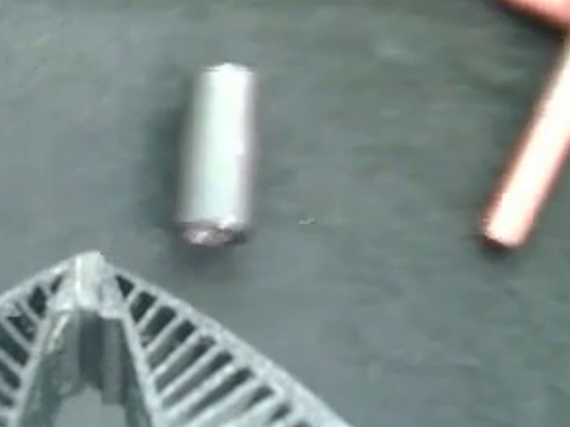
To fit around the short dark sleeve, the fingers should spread 1.6 centimeters.
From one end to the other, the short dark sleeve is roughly 4.0 centimeters.
